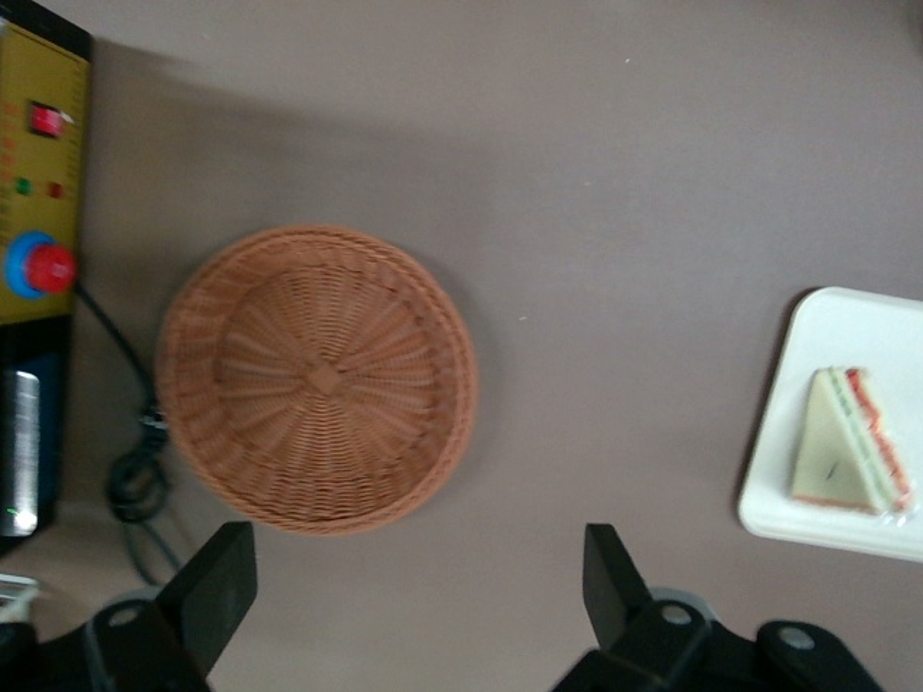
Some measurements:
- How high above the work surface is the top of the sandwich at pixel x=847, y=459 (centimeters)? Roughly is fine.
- 10cm.
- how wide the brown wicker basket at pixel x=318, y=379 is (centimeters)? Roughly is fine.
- 29cm.
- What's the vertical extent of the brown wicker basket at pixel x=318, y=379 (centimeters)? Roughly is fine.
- 6cm.
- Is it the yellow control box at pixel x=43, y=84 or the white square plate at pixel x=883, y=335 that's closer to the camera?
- The yellow control box.
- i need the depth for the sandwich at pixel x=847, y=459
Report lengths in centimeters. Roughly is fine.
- 55cm.
